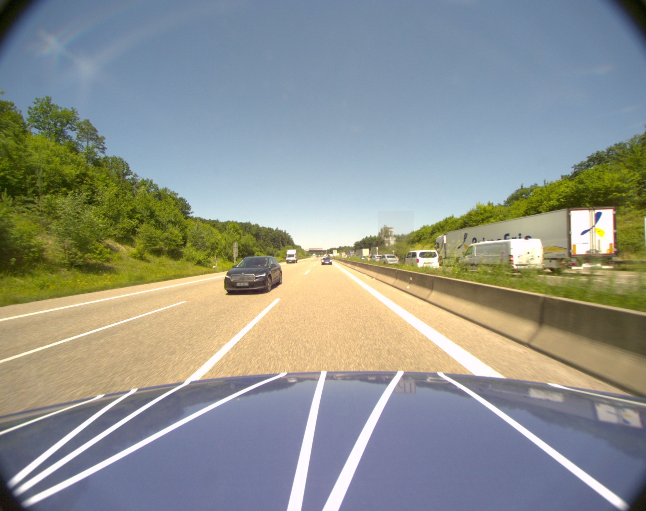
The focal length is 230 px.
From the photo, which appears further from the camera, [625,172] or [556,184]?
[556,184]

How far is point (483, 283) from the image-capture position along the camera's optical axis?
6050 mm

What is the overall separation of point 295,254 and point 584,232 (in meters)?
47.7

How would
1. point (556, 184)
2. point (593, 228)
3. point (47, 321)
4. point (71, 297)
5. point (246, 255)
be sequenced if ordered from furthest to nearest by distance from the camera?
point (246, 255)
point (556, 184)
point (593, 228)
point (71, 297)
point (47, 321)

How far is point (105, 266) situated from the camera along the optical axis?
18.1 meters

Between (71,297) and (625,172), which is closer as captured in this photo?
(71,297)

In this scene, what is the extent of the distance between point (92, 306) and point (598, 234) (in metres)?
24.7

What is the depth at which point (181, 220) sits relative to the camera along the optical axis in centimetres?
3198

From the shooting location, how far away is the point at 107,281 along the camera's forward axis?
1628cm

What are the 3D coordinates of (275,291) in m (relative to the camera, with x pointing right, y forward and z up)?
(-2.41, 11.12, -1.61)

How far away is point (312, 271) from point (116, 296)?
49.5 ft

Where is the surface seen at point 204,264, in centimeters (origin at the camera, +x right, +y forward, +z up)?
(-1626, 3080, -85)

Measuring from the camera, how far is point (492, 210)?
46.5m

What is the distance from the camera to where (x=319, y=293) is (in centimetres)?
1001

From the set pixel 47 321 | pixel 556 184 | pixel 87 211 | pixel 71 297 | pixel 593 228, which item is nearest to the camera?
pixel 47 321

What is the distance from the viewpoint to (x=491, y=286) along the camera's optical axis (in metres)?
5.90

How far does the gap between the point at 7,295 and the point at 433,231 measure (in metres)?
71.0

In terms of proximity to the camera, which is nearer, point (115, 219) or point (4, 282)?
point (4, 282)

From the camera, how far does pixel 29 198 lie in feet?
58.3

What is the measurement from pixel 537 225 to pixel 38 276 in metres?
31.1

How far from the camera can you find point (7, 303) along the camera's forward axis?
9047 mm

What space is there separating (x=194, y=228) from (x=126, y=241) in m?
10.1

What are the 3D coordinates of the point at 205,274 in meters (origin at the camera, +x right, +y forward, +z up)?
(-12.25, 23.46, -1.66)
